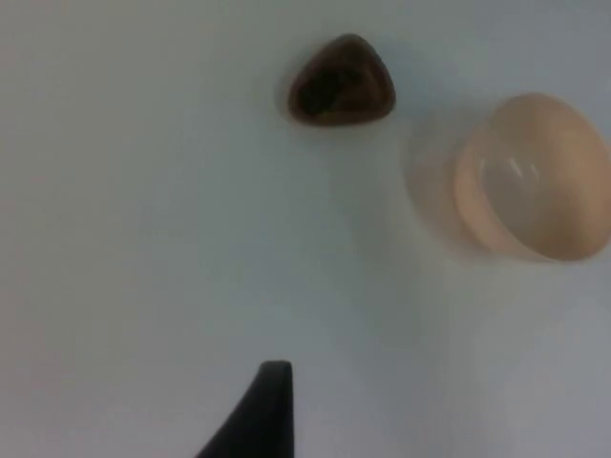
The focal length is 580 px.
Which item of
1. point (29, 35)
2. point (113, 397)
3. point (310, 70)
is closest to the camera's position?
point (113, 397)

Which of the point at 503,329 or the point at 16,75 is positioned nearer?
the point at 16,75

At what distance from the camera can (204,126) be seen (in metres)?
0.442

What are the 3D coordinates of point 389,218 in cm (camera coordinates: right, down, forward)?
(6.6, -1.8, 48.2)

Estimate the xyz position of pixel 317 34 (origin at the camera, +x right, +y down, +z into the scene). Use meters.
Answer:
(0.007, -0.175, 0.504)

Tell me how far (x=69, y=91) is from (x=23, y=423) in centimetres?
22.1

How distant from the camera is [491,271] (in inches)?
19.88

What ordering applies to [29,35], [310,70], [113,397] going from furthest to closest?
1. [310,70]
2. [29,35]
3. [113,397]

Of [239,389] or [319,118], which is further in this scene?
[319,118]

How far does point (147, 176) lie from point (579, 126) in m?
0.353

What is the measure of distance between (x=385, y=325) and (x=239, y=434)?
37.5cm

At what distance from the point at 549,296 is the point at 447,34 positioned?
261 mm

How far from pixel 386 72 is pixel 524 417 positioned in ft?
0.997

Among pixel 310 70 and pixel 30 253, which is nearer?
pixel 30 253

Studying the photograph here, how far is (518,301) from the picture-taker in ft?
1.666

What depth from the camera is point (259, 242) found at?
1.424 feet

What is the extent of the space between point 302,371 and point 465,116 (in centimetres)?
28.2

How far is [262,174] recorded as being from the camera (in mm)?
449

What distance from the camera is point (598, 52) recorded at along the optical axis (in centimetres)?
63.5

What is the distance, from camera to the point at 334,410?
1.385ft

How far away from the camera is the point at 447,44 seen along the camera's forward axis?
0.556 metres

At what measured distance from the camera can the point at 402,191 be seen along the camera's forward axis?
1.619ft

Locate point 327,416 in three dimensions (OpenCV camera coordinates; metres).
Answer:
(0.013, 0.126, 0.419)
